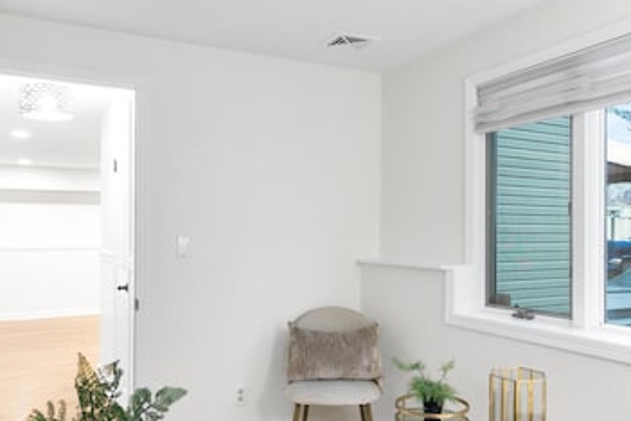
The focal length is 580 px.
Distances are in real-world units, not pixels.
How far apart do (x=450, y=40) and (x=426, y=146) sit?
0.59 meters

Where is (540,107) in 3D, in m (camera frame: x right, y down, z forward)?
(1.02, -0.46, 2.64)

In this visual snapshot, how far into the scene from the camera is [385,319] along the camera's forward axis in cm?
354

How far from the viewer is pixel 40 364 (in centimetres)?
577

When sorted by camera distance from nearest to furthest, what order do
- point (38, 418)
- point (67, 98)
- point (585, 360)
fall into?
1. point (38, 418)
2. point (585, 360)
3. point (67, 98)

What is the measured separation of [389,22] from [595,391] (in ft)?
6.43

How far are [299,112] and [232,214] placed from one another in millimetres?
771

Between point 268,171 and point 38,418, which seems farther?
point 268,171

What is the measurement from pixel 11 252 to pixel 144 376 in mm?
6533

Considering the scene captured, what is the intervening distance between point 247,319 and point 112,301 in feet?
3.76

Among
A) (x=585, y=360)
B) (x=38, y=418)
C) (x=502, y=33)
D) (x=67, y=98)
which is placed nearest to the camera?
(x=38, y=418)

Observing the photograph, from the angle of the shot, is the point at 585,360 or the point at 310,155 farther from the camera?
the point at 310,155

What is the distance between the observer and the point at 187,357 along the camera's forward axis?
3254mm

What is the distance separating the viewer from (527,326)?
2628mm

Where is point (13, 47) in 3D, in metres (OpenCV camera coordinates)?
(-1.46, -0.78, 2.96)

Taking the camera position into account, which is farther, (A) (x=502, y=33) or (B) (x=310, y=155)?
(B) (x=310, y=155)

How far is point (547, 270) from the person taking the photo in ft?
9.02

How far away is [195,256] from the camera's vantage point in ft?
10.9

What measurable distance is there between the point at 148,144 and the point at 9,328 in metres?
6.04

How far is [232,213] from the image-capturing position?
3.44 m

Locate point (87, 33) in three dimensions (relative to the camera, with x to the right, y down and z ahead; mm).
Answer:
(-1170, -901, 3125)

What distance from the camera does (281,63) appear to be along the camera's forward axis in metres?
3.61

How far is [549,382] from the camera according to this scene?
7.96 feet
